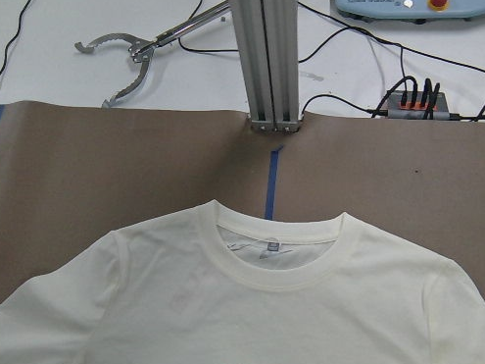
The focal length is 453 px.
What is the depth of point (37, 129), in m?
0.58
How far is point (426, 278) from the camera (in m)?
0.49
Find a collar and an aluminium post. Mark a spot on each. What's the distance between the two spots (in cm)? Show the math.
Collar: at (277, 253), depth ≈ 50.6 cm
Aluminium post: at (268, 48), depth ≈ 46.8 cm
Difference across the image ≈ 21.5 cm
Depth difference = 50.6 - 46.8 = 3.8 cm
Distance = sqrt(difference across the image^2 + depth difference^2) = sqrt(21.5^2 + 3.8^2) = 21.8 cm
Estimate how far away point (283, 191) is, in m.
0.54
